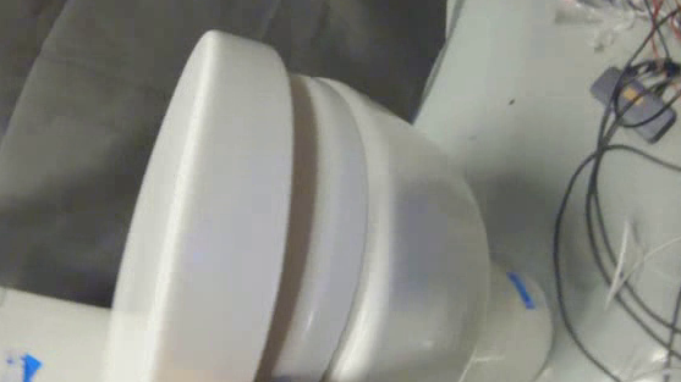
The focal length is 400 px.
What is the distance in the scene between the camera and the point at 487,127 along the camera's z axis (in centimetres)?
62.6

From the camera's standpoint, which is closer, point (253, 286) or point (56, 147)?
point (253, 286)

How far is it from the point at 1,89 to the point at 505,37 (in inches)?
35.05

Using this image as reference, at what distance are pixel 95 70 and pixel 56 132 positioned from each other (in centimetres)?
14.0

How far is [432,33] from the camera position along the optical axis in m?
0.819

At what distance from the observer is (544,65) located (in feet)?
1.819

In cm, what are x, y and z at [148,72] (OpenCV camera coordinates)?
(-31.8, -24.6, 60.7)

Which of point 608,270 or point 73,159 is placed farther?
point 73,159

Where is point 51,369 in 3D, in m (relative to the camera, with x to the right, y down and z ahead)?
(-0.338, 0.236, 0.338)

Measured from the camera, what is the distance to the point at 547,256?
0.453 metres

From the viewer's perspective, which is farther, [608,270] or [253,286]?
[608,270]

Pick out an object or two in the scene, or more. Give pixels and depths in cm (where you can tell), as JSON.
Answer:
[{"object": "white floor", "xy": [528, 101], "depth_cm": 56.6}, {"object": "seat", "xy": [333, 223]}, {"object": "bowl", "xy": [430, 260]}, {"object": "cloth wall", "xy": [39, 65], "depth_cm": 50.8}]

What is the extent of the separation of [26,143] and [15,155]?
0.107 feet

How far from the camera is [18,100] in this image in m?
0.504

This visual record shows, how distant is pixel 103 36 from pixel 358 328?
688 millimetres

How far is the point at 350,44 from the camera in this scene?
2.455ft

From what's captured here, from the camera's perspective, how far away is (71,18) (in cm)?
51.5

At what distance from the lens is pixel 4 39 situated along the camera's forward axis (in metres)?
0.458
